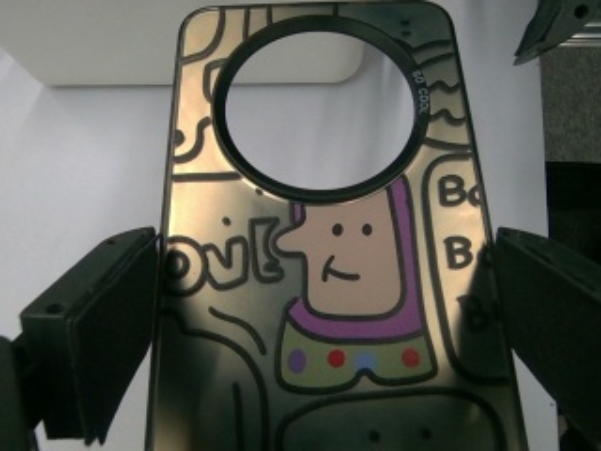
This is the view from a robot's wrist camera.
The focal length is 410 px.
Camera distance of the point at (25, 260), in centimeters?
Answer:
roughly 25.6 cm
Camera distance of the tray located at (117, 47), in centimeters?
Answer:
roughly 26.9 cm
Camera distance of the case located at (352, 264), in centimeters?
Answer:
roughly 8.7 cm
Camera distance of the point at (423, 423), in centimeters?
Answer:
roughly 7.8 cm
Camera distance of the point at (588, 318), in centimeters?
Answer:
roughly 6.3 cm
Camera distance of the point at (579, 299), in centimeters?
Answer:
roughly 6.4 cm
